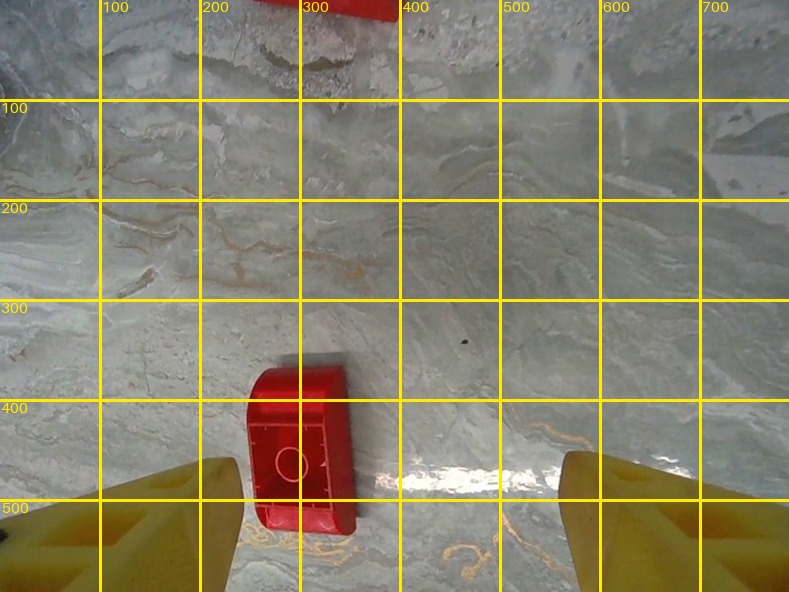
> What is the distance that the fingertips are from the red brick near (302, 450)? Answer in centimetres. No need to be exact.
9 centimetres
